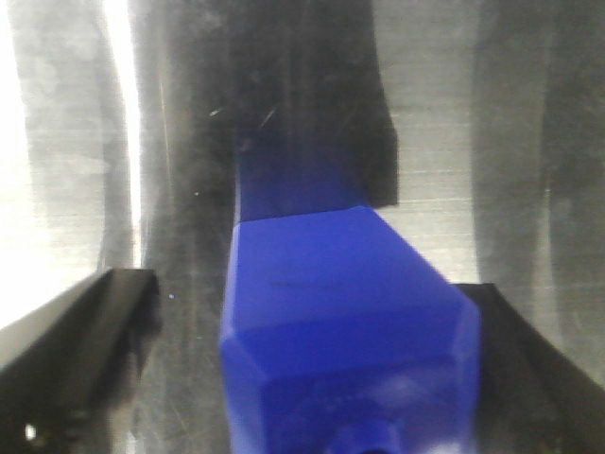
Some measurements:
nearer of pixel 365,297 and pixel 306,161: pixel 365,297
nearer the camera, pixel 440,283 or pixel 57,225: pixel 440,283
lens-to-pixel 207,73 distance (millimetres): 125
pixel 60,219 distance to camera (millimetres): 132
